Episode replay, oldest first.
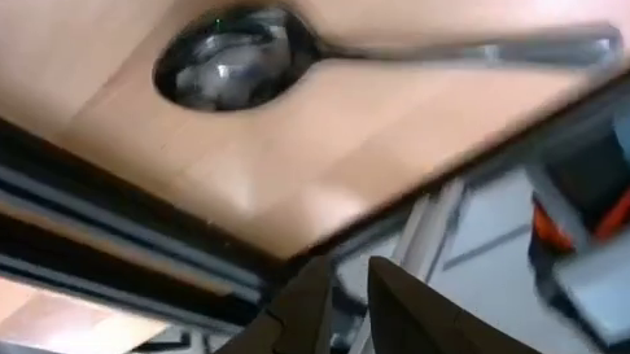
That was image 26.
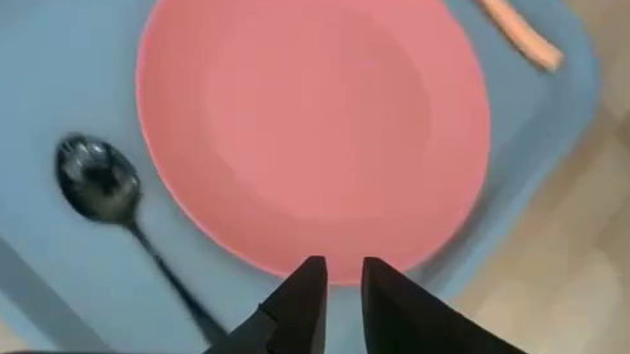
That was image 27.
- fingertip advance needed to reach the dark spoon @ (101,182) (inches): 5
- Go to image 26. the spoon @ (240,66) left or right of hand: left
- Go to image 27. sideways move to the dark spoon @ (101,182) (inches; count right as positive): -5
